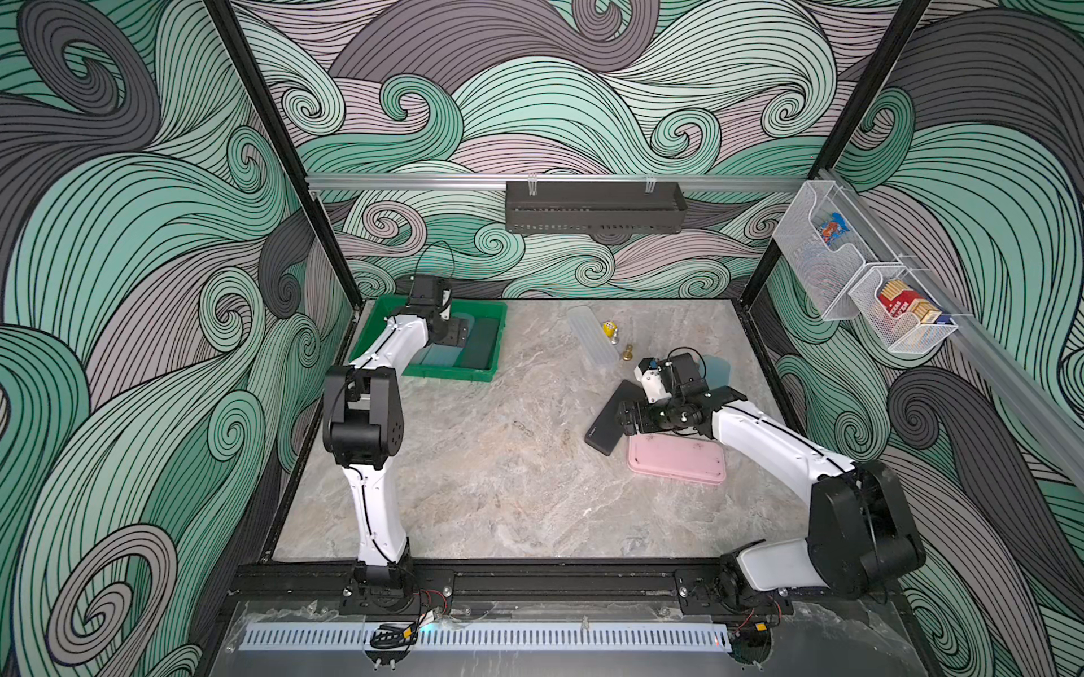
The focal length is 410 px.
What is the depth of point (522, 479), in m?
0.890
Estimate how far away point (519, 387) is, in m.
1.044
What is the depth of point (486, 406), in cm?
100.5
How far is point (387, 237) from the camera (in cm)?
111.2
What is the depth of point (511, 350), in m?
1.124
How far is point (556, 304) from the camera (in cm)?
123.5
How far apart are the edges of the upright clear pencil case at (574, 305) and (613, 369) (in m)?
0.231
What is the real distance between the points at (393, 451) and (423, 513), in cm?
34.6
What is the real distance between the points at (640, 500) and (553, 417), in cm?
26.6
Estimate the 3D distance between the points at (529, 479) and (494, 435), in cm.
13.1
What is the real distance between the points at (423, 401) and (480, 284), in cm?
39.9
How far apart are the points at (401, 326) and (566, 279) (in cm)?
64.8
